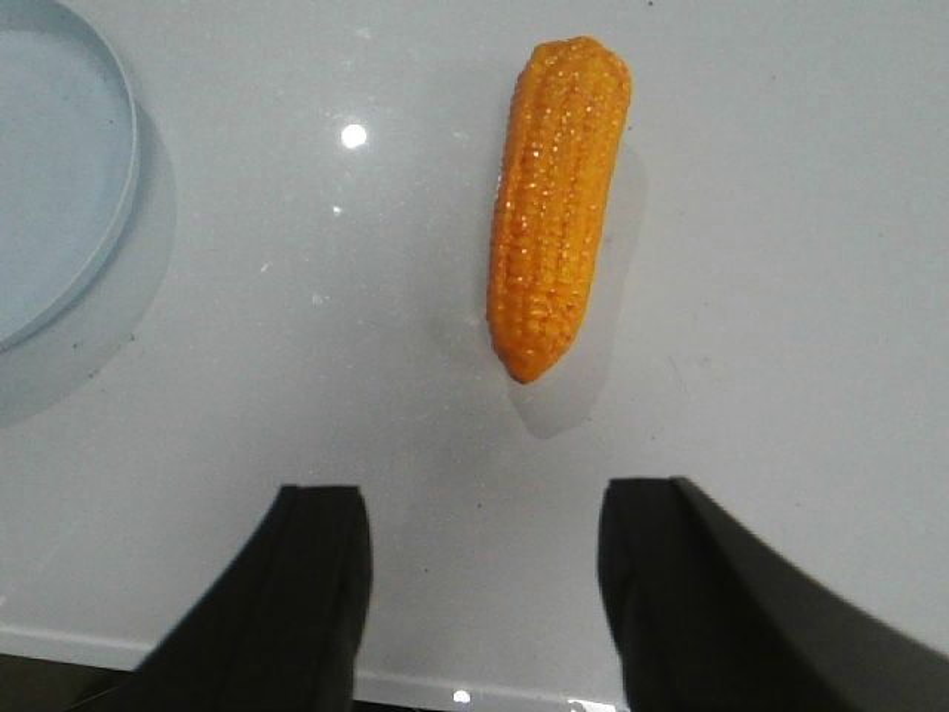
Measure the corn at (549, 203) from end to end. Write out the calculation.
Actual span ≈ 13.4 cm
Edge pixels: (513, 377), (584, 37)
Span in pixels = √((584 - 513)² + (377 - 37)²) = 347 px
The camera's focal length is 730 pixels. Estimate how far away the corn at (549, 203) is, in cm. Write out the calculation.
Depth = focal length × actual span / span in pixels = 730 × 13.4 / 347 = 28.2 cm
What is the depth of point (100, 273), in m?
0.313
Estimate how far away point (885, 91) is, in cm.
31.8
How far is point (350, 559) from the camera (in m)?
0.095
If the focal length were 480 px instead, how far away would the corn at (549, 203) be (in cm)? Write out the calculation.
Depth = focal length × actual span / span in pixels = 480 × 13.4 / 347 = 18.5 cm
